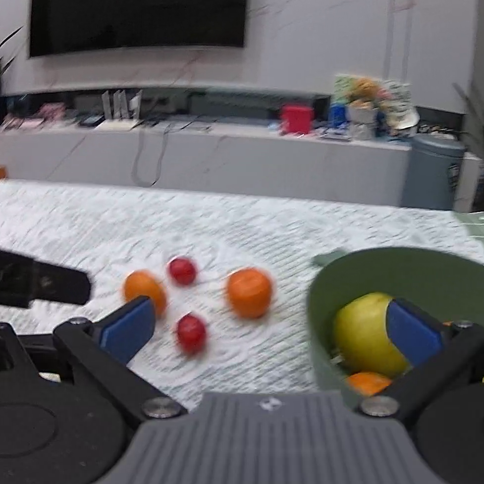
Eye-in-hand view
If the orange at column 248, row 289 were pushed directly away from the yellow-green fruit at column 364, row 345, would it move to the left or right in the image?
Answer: left
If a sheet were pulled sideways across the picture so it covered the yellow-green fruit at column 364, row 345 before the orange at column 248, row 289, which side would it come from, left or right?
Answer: right
